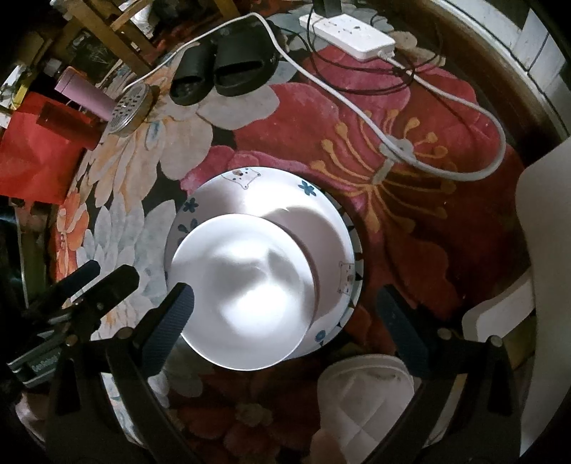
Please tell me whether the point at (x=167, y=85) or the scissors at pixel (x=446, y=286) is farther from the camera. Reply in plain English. I'd need a view that shows the scissors, and this one doesn't.
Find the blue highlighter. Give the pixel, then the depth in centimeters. I can't see the blue highlighter here.
